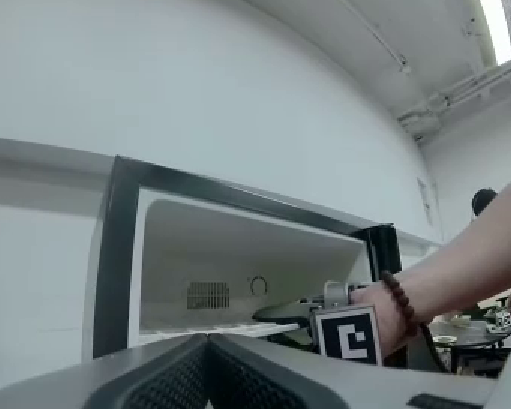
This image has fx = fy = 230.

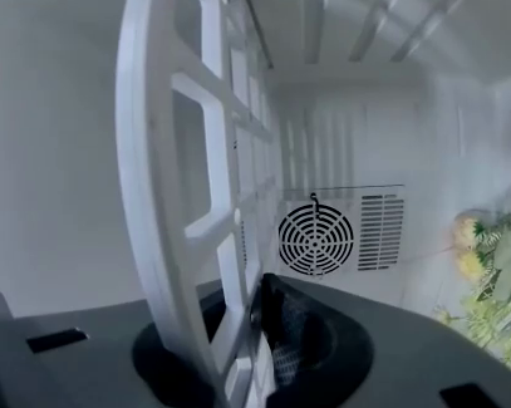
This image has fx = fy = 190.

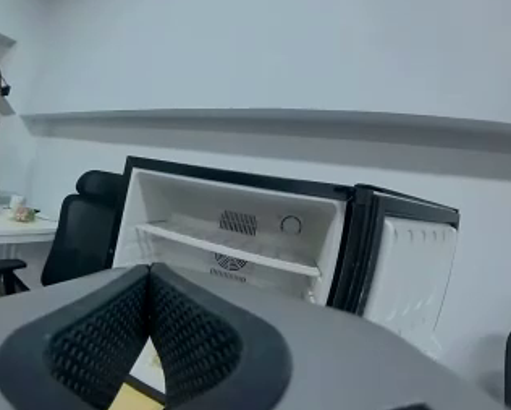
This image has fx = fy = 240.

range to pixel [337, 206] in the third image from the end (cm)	122.5
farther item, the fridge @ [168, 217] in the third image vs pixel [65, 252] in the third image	pixel [65, 252] in the third image
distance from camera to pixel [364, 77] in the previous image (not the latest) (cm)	14.3
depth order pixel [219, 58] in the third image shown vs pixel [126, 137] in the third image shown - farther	pixel [126, 137] in the third image shown
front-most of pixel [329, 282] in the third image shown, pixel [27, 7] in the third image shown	pixel [329, 282] in the third image shown
